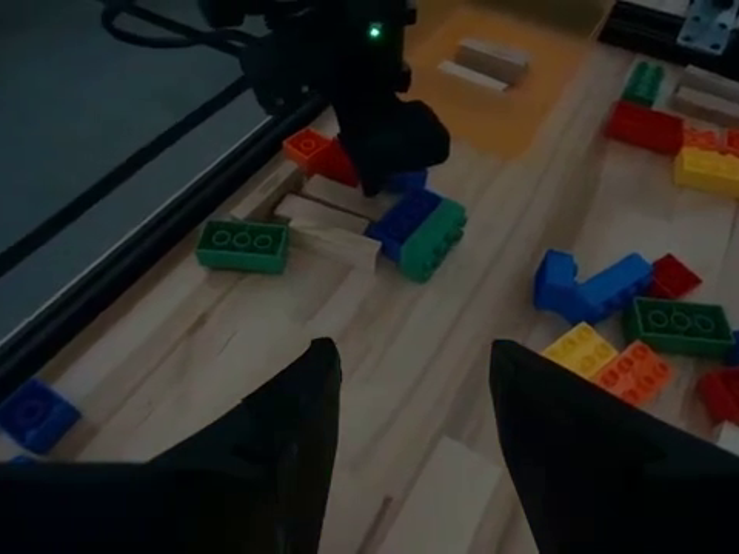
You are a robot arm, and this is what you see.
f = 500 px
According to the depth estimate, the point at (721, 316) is 34.4 centimetres from the camera.
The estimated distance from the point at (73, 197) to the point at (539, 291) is 162.0 centimetres.
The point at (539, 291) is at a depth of 36.3 centimetres.
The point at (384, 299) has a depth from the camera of 37.4 centimetres.
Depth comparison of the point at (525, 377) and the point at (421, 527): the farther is the point at (421, 527).
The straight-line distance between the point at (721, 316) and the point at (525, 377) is 33.8 centimetres.
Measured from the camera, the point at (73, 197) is 156.6 centimetres away.
